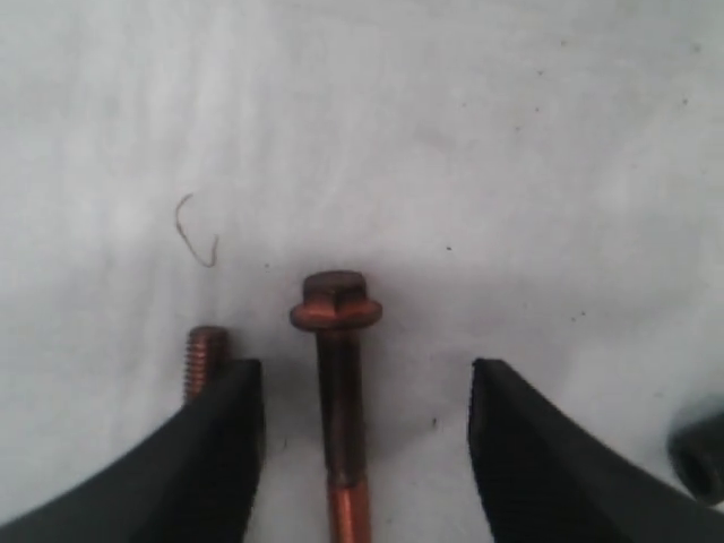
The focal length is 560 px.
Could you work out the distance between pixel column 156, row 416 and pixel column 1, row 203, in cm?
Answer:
5.9 centimeters
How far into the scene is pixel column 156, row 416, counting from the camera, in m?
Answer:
0.134 meters
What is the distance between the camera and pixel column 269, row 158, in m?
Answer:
0.132 meters
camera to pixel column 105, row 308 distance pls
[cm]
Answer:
12.9 centimeters
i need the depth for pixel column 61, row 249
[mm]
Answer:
126 millimeters
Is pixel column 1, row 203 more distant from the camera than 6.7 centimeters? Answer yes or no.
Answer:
yes
